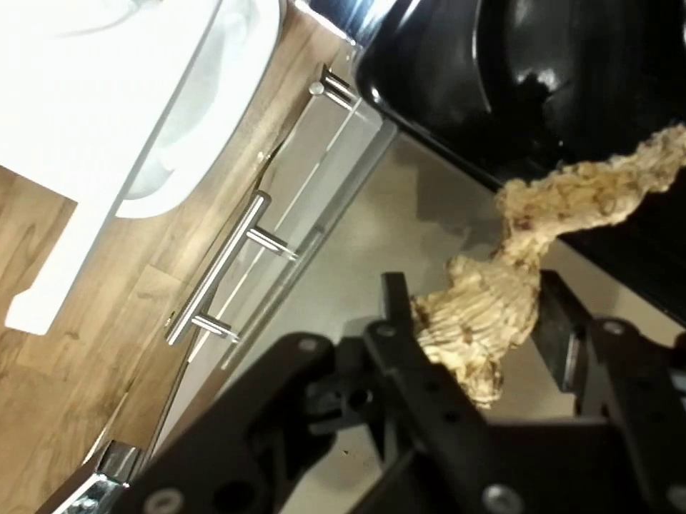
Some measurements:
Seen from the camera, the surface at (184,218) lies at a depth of 1185 mm.
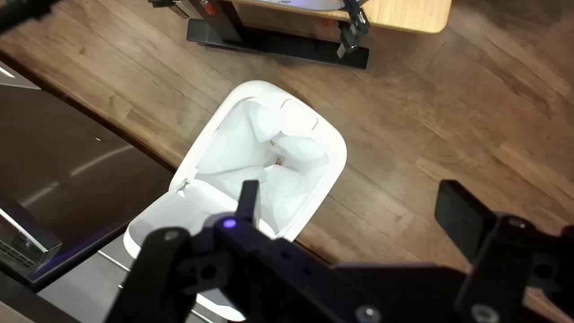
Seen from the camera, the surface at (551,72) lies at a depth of 1323 mm.
